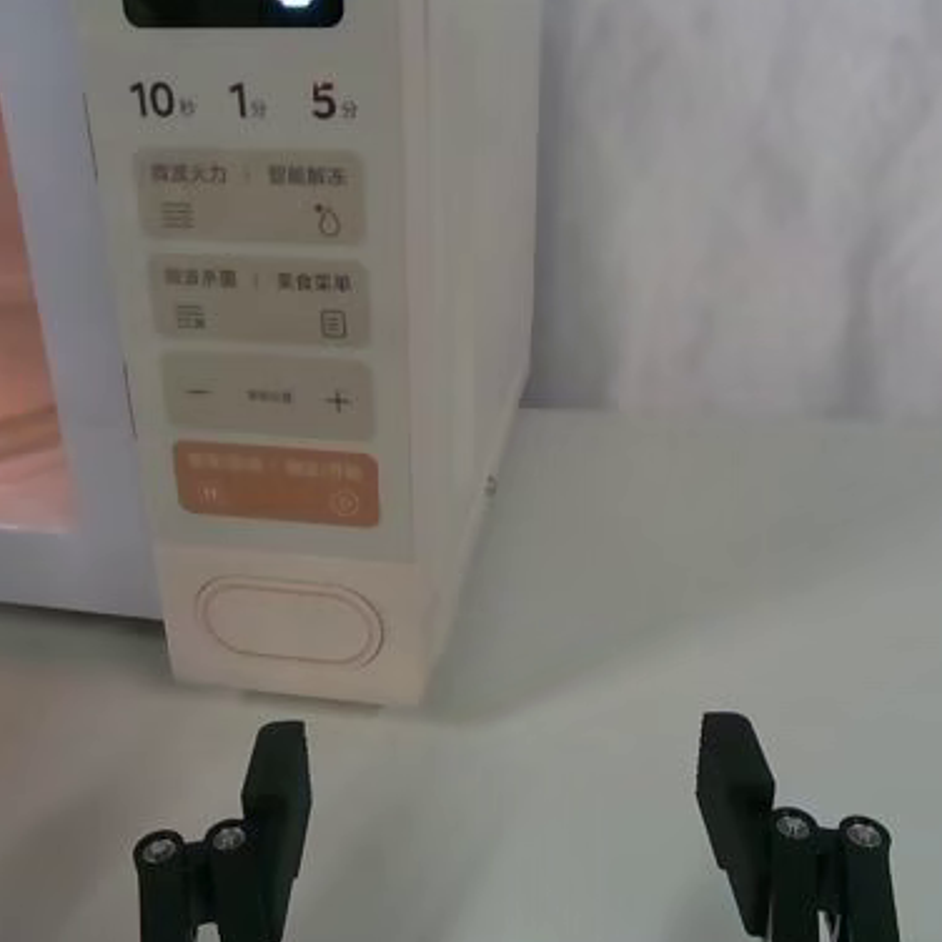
(1) Please, the length of the wide pill-shaped cream button at 296,625? Give it in meters.
Solution: It's about 0.058m long.
(2) Estimate the camera's range to the wide pill-shaped cream button at 296,625. Give it in meters.
Solution: Estimated at 0.294m.
